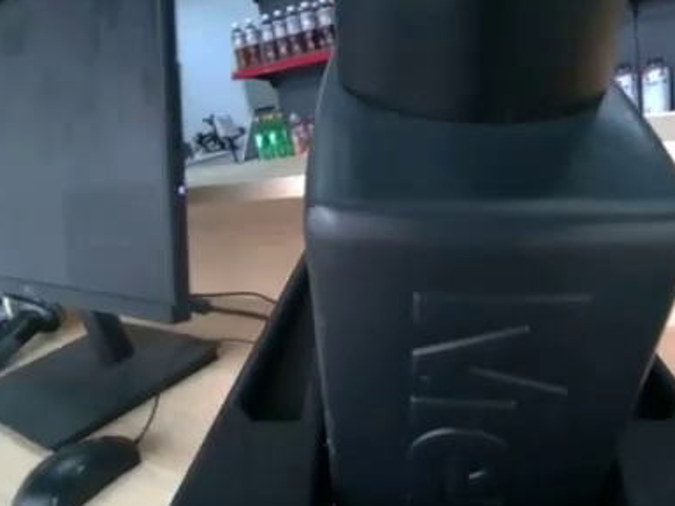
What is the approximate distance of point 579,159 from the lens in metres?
0.055

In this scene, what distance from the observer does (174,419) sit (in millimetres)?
519

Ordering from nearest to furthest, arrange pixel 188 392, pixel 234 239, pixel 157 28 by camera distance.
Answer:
pixel 157 28 → pixel 188 392 → pixel 234 239

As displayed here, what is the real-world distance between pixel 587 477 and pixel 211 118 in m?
3.163

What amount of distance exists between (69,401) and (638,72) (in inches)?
74.13

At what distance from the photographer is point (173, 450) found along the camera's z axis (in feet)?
1.541

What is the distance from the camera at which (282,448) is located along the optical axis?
0.075 metres

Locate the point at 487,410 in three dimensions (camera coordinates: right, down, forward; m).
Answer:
(0.017, 0.018, 0.063)

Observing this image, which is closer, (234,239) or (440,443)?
(440,443)

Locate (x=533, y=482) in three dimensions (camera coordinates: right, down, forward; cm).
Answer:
(2.5, 2.9, 6.9)

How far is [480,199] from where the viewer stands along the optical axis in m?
0.051

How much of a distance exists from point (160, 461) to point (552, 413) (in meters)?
0.454

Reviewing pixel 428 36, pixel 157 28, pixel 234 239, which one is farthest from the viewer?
pixel 234 239

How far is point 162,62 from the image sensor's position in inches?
16.73

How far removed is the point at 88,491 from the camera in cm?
43.1

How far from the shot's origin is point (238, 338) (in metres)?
0.650

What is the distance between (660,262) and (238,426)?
5.7 centimetres

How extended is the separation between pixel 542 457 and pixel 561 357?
0.67 inches

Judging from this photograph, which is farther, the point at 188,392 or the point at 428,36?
the point at 188,392

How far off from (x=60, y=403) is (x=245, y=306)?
0.229 metres

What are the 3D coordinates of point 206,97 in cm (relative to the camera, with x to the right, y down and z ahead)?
(-68.5, -82.1, 313.7)

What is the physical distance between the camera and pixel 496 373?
2.35 inches

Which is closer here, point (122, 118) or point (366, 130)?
point (366, 130)
